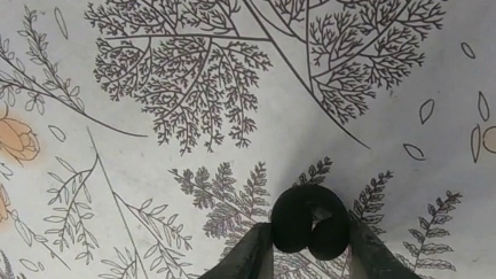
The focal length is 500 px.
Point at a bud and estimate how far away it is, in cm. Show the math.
Position in the image: (311, 217)
Edge pixels: (270, 222), (351, 222)
Apparent size = 351 - 270 = 81 px
Physical size: about 2.3 cm
Depth = focal length * physical size / apparent size = 500 * 2.3 / 81 = 14.2 cm
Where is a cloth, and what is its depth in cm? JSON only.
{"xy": [167, 40], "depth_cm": 14.2}
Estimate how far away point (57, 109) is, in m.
0.164
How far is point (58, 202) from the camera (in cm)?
18.4
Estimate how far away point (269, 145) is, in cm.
14.8
